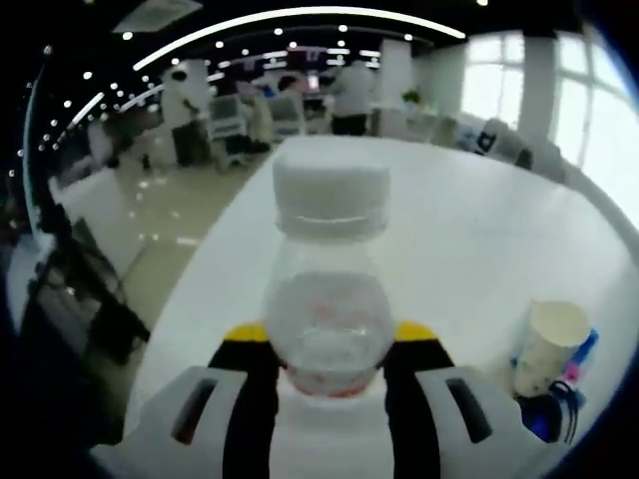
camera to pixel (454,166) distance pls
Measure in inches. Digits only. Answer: 23.1
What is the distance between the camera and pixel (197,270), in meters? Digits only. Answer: 0.240
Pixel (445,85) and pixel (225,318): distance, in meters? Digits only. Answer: 5.423
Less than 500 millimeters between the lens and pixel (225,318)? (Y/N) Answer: Y
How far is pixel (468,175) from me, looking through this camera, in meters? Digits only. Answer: 0.535
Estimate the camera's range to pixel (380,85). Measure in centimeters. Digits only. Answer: 413.1
